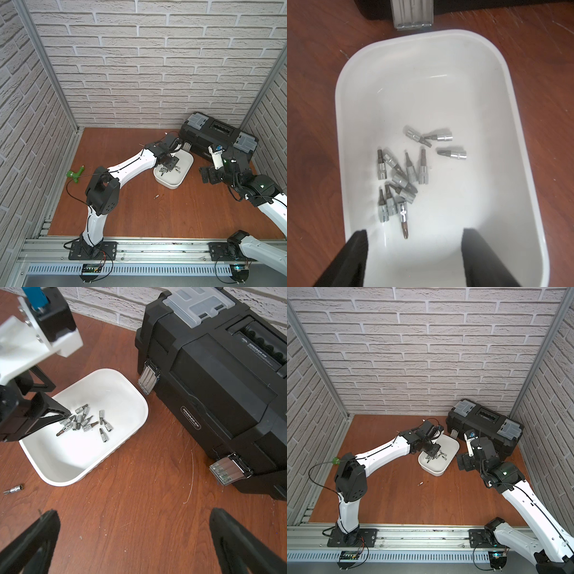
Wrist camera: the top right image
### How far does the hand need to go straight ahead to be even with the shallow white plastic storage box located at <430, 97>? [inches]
6.6

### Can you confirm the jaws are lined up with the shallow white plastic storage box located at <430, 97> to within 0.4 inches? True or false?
False

